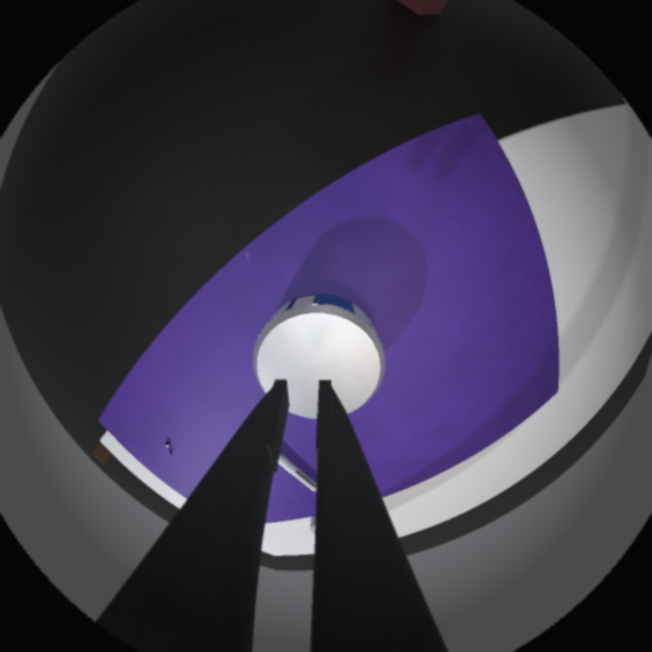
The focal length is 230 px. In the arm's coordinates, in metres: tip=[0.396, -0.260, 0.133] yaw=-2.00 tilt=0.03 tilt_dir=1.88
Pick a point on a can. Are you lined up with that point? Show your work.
Can: pixel (320, 352)
Going straight down, the gripper lands at: (310, 354)
Offset right in the image ≈ 0.006 m
Offset up in the image ≈ 0.002 m
Image right, in the arm's axes = (cos(yaw), sin(yaw)) = (cos(-2.00), sin(-2.00)) = (-0.416, -0.909)
Image up, in the arm's axes = (-sin(yaw), cos(yaw)) = (0.909, -0.416)
Move = offset right × image right + offset up × image up = 0.006 × (-0.416, -0.909) + 0.002 × (0.909, -0.416) = (-0.001, -0.006) m
New position = tip + move = (0.396, -0.260) + (-0.001, -0.006) = (0.395, -0.266) m
Length of the move = √((-0.001)² + (-0.006)²) = 0.006 m
Lined up (within 0.02 m)? 0.006 < 0.02, so yes
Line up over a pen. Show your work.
Pen: pixel (297, 472)
Going straight down, the gripper lands at: (310, 354)
Offset right in the image ≈ -0.024 m
Offset up in the image ≈ -0.164 m
Image right, in the arm's axes = (cos(yaw), sin(yaw)) = (cos(-2.00), sin(-2.00)) = (-0.416, -0.909)
Image up, in the arm's axes = (-sin(yaw), cos(yaw)) = (0.909, -0.416)
Move = offset right × image right + offset up × image up = -0.024 × (-0.416, -0.909) + (-0.164) × (0.909, -0.416) = (-0.139, 0.090) m
New position = tip + move = (0.396, -0.260) + (-0.139, 0.090) = (0.257, -0.170) m
Length of the move = √((-0.139)² + 0.090²) = 0.166 m
Lined up already (within 0.02 m)? 0.166 ≥ 0.02, so no
